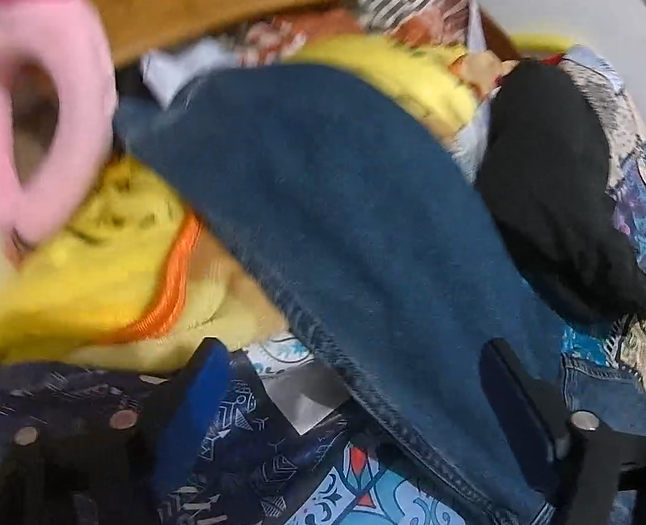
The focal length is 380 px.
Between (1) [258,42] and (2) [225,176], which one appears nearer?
(2) [225,176]

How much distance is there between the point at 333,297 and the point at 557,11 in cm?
139.6

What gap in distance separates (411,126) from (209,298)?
150mm

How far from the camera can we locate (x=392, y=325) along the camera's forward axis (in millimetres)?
189

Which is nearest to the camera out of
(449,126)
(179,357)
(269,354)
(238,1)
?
(179,357)

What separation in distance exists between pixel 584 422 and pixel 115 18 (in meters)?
0.413

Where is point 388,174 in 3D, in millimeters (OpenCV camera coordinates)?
(36, -48, 202)

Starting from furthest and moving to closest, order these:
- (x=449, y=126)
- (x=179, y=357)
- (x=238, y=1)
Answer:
(x=238, y=1) → (x=449, y=126) → (x=179, y=357)

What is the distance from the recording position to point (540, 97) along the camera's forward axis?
285mm

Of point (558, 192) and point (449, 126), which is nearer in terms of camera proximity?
point (449, 126)

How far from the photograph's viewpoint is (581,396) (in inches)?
9.54

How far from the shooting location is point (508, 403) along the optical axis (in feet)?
0.278

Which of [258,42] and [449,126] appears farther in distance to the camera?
[258,42]

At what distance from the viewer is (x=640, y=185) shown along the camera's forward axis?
0.397 meters

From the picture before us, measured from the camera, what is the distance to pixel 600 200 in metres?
0.250

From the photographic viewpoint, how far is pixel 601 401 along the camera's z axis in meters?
0.242

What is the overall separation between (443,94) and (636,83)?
4.299 ft

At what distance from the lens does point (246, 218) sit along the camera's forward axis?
0.183 metres

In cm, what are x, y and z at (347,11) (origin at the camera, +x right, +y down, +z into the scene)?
(3.0, -38.1, 48.2)

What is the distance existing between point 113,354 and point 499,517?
239mm

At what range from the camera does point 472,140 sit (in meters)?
0.240

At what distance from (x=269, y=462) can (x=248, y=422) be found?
0.023 metres

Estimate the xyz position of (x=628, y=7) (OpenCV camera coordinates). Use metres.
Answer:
(0.997, -0.843, 0.711)
